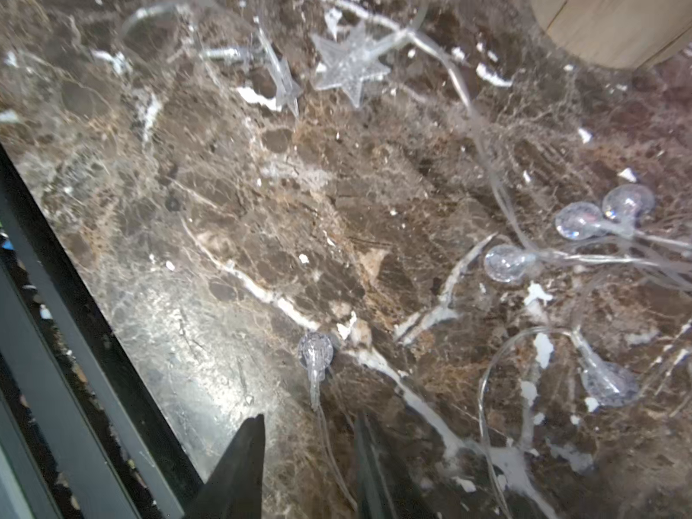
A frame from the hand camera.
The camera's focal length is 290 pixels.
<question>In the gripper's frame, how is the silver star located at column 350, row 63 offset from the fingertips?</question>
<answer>2.6 cm right, 11.2 cm up, 14.5 cm forward.</answer>
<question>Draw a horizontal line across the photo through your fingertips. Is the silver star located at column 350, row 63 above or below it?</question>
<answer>Above.</answer>
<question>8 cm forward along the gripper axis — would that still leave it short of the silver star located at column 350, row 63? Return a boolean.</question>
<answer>True</answer>
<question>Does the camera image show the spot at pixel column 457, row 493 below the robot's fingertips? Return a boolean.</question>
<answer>True.</answer>
